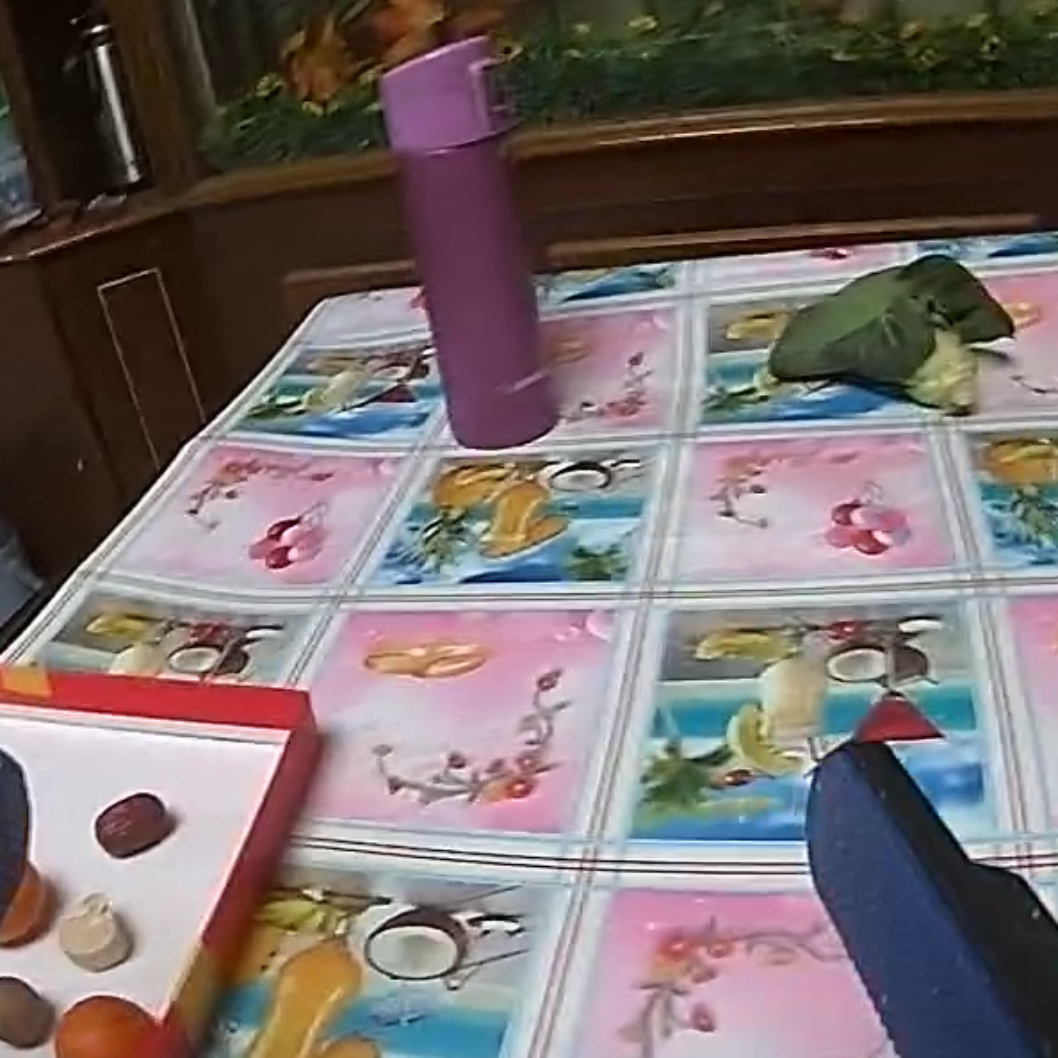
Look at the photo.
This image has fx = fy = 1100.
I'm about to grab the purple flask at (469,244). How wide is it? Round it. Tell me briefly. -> 6 cm wide.
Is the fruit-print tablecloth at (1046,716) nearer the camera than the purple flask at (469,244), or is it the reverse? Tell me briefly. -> That's the fruit-print tablecloth.
